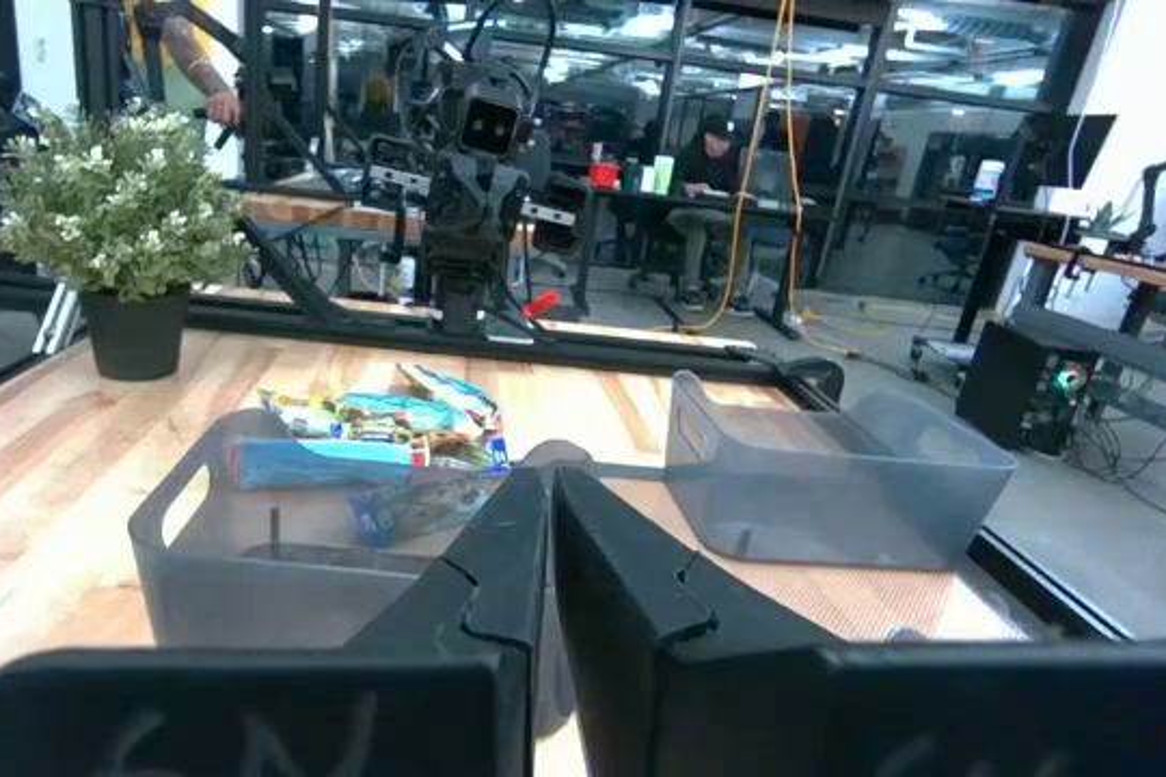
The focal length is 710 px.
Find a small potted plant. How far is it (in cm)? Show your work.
Position in the image: (117, 206)
Edge pixels: (66, 282), (203, 147)
Size in the image = sqrt((203 - 66)^2 + (282 - 147)^2) = 192 px
Actual size: about 14.6 cm
Depth = focal length * actual size / size in the image = 710 * 14.6 / 192 = 54.0 cm
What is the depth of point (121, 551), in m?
0.377
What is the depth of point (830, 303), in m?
5.189
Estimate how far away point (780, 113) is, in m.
4.491
